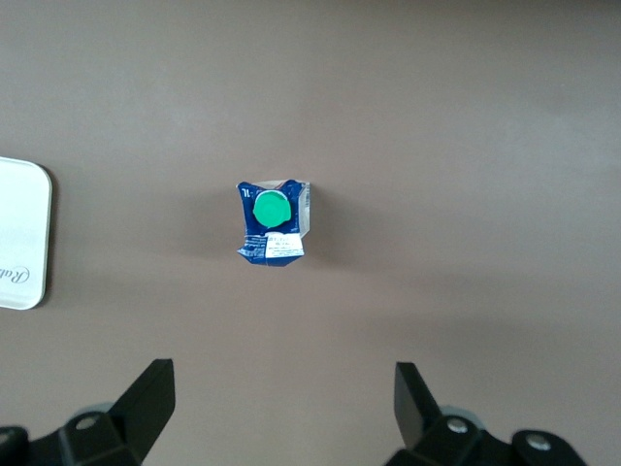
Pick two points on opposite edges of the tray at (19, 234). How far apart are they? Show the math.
Real size ≈ 21.8 cm
Opposite edges: (26, 161), (26, 309)
Apparent size = 309 − 161 = 148 px
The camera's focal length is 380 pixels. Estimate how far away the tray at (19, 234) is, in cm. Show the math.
Distance = focal length × real size / apparent size = 380 × 21.8 / 148 = 56.0 cm
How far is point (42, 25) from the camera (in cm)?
50.8
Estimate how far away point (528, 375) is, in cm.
56.9
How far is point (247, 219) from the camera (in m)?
0.346
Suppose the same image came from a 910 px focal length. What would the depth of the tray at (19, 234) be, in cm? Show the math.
Distance = focal length × real size / apparent size = 910 × 21.8 / 148 = 134.0 cm
